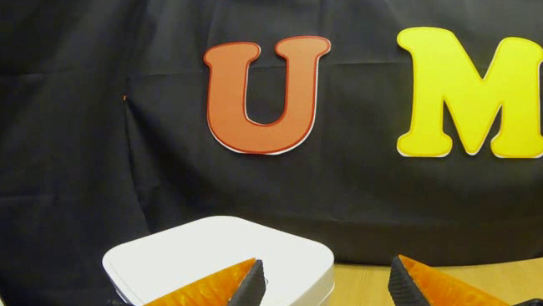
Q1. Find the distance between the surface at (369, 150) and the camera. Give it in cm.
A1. roughly 48.3 centimetres

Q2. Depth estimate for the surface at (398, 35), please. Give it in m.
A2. roughly 0.443 metres

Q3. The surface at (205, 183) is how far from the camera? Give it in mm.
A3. roughly 634 millimetres

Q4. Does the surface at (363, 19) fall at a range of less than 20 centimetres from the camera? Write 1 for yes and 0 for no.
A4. 0

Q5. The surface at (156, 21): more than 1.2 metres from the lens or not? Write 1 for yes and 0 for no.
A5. 0

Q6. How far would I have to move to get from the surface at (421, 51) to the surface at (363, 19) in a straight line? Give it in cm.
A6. roughly 14.4 centimetres

